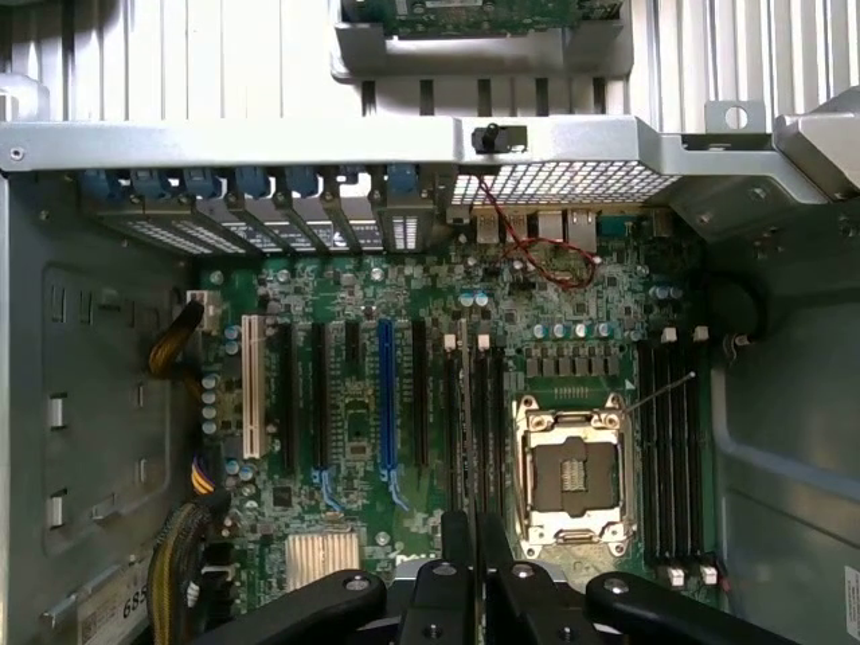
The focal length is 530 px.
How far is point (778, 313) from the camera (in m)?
0.28
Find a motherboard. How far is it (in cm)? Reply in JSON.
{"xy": [386, 393], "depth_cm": 32.1}
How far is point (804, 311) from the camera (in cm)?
25.8
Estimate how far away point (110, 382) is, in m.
0.24
